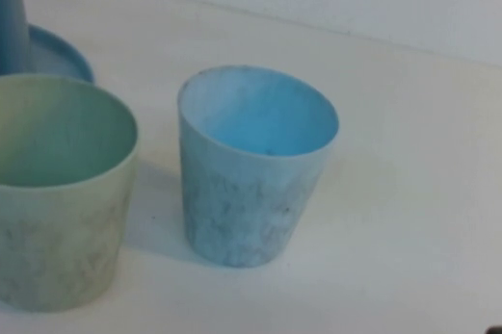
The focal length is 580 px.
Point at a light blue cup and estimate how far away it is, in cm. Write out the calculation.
Position in the image: (258, 130)
Edge pixels: (256, 67), (265, 262)
Span in the image = √((265 - 256)² + (262 - 67)²) = 195 px
Actual span ≈ 10.6 cm
Distance from the camera = focal length × actual span / span in the image = 580 × 10.6 / 195 = 31.5 cm
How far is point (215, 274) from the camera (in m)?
0.317
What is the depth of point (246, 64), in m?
0.496
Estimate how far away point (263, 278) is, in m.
0.323
